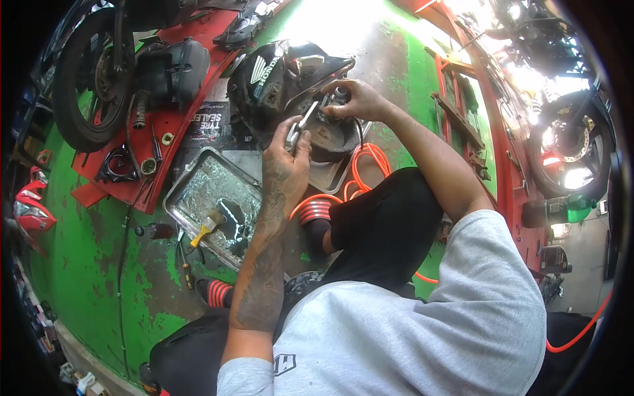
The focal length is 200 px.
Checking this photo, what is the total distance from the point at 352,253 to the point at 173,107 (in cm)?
66.8

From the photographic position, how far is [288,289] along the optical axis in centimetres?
57.5

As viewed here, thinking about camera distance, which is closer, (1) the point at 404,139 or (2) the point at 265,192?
(2) the point at 265,192

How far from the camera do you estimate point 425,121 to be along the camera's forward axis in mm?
989

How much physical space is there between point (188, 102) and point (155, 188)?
29.5cm

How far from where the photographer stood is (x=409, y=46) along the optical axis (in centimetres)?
111.7

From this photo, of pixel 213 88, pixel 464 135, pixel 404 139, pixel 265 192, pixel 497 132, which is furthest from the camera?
pixel 464 135

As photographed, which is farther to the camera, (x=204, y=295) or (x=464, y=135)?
(x=464, y=135)

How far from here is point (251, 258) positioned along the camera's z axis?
29.5 cm

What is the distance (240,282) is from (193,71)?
626mm

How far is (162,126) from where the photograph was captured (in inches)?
19.13

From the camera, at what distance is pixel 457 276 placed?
0.605ft

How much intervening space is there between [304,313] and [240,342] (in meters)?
0.119

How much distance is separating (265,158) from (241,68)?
373 mm

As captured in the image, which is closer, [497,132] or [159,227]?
[497,132]

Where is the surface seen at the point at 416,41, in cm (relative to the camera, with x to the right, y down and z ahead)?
(87.7, -136.5, 117.6)

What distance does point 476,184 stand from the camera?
244 mm

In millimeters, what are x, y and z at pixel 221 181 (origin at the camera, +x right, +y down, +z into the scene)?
(-333, -65, 670)

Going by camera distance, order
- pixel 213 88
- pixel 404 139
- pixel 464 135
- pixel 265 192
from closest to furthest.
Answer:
pixel 265 192, pixel 404 139, pixel 213 88, pixel 464 135

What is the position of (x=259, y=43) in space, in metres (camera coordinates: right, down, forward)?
(-0.294, -0.829, 0.811)

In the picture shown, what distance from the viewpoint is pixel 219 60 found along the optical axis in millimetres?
581

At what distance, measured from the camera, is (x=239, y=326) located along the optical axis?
0.276 metres

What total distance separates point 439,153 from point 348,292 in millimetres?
268
